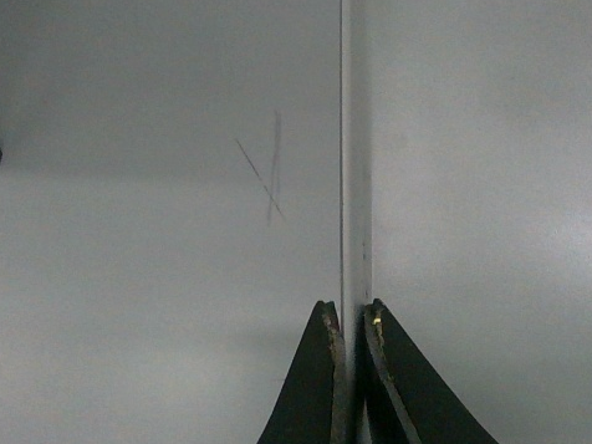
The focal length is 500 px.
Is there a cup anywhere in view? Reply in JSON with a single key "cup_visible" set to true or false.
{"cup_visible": false}
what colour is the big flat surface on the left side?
The flat surface on the left is grey.
How far does the point at column 583, row 66 lie from the point of view of this shot? Roughly is fine.
In this image, the depth of the point at column 583, row 66 is roughly 13 cm.
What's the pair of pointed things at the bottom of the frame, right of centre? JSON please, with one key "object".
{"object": "gripper fingers"}
